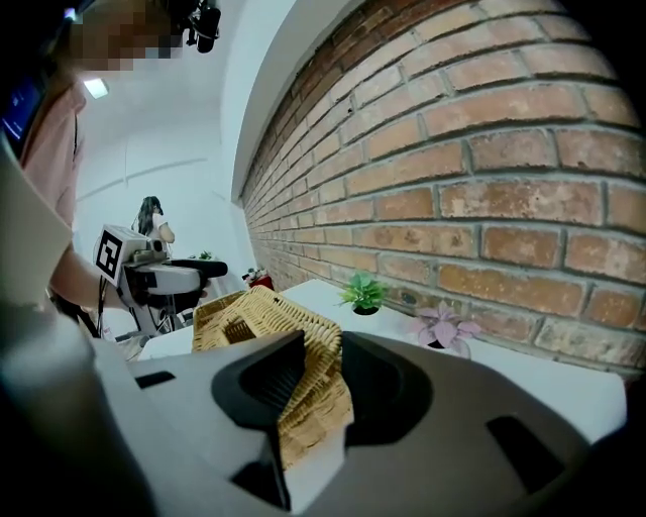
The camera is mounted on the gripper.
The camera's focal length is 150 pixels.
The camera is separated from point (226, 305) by 29.1 cm.
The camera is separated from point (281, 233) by 78.8 cm.
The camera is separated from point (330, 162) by 34.6 cm.
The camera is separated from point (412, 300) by 26.4 cm.
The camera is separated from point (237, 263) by 191.9 cm.
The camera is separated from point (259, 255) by 155.0 cm.
